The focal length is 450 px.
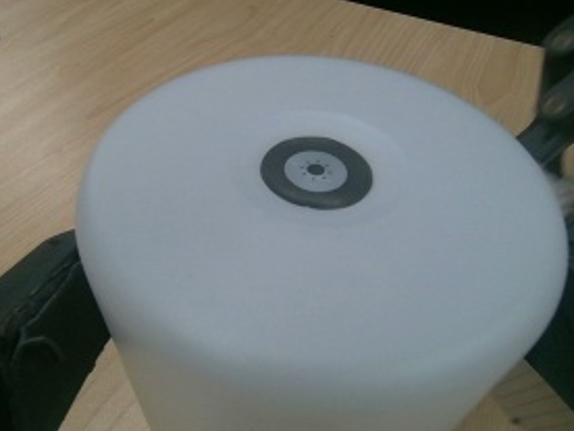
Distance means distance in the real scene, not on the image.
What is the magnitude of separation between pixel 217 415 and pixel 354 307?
0.078ft

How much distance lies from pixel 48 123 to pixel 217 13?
0.200m

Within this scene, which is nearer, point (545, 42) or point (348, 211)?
point (348, 211)

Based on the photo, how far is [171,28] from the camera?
380 mm

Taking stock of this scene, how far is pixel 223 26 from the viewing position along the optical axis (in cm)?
38.9

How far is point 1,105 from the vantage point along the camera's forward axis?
285 millimetres

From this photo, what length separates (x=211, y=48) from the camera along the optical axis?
35.8 centimetres

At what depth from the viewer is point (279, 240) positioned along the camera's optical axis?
0.202 ft

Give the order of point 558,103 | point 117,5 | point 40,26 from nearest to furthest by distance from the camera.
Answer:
point 558,103, point 40,26, point 117,5

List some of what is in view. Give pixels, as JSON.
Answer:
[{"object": "small dark ring", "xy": [317, 173]}]

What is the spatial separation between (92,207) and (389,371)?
0.046 m

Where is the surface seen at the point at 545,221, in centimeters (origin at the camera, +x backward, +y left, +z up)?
(-6.9, -3.8, -0.1)

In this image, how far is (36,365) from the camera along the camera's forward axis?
0.065 m

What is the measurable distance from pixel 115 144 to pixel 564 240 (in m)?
0.070

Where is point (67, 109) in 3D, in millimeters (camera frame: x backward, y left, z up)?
(-287, 145, 70)

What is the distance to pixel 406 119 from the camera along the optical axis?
83 mm

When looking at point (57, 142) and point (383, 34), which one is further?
point (383, 34)

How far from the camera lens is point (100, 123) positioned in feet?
0.917
